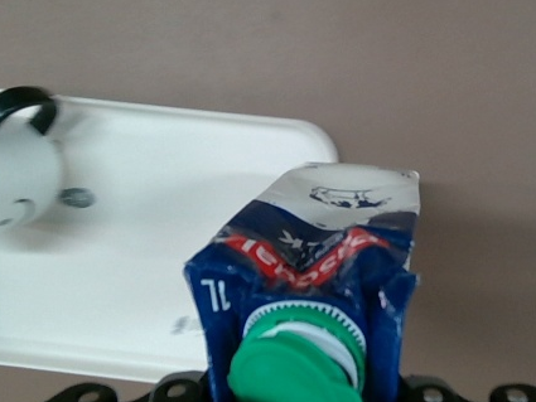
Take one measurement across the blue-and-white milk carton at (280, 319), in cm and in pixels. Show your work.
Actual span ≈ 4.4 cm
Opposite edges: (199, 319), (404, 319)
Apparent span = 404 - 199 = 205 px
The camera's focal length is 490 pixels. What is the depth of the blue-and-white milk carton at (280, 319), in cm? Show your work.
Distance from the camera = focal length * actual span / apparent span = 490 * 4.4 / 205 = 10.5 cm
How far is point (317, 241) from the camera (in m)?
0.12
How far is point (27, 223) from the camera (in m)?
0.39
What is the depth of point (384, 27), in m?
0.37
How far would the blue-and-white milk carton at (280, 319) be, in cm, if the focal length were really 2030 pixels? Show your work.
Distance from the camera = focal length * actual span / apparent span = 2030 * 4.4 / 205 = 43.6 cm
